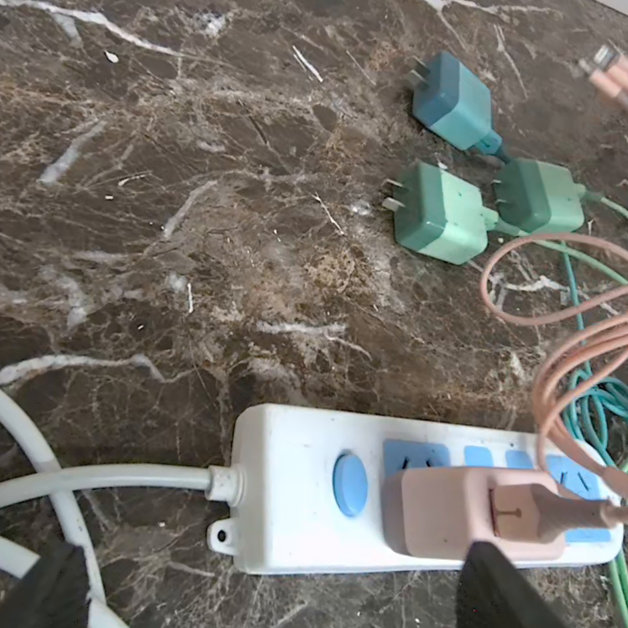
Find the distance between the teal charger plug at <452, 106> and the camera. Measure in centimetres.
33.9
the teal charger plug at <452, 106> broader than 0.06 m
no
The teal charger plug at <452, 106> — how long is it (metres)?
0.076
